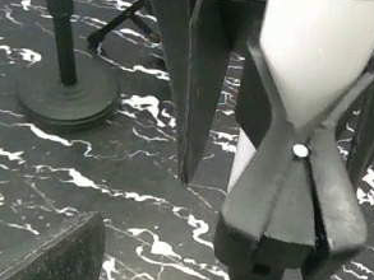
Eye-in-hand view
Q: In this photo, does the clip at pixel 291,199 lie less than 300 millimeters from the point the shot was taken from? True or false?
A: true
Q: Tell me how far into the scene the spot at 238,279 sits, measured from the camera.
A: about 180 millimeters
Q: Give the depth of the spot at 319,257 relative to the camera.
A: about 128 millimeters
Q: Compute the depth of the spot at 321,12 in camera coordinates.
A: about 124 millimeters
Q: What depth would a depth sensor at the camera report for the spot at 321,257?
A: about 128 millimeters
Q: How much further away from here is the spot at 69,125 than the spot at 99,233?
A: about 390 millimeters
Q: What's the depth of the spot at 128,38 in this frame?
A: about 659 millimeters
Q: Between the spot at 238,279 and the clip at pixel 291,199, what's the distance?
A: about 60 millimeters
